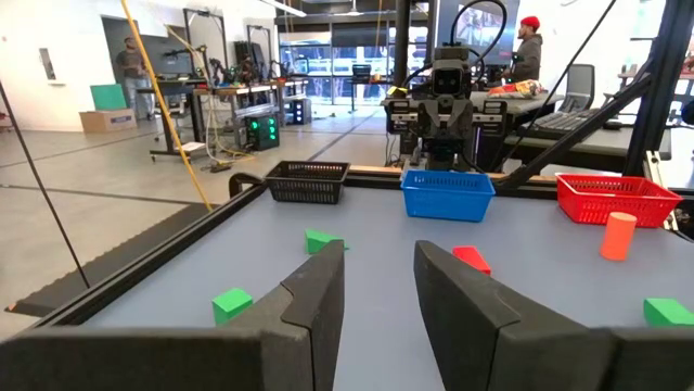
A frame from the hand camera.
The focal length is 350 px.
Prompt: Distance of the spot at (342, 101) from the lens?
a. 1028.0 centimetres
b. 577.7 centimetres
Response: b. 577.7 centimetres

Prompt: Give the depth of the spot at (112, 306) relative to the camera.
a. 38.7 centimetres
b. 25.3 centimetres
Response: a. 38.7 centimetres

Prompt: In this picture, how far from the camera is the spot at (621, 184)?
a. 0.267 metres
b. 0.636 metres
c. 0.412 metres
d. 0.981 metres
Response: b. 0.636 metres

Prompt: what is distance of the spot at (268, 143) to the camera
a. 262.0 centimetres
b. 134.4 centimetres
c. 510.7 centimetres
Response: c. 510.7 centimetres

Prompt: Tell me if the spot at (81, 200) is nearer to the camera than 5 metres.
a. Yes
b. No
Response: a. Yes

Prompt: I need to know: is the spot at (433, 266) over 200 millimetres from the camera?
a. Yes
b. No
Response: b. No

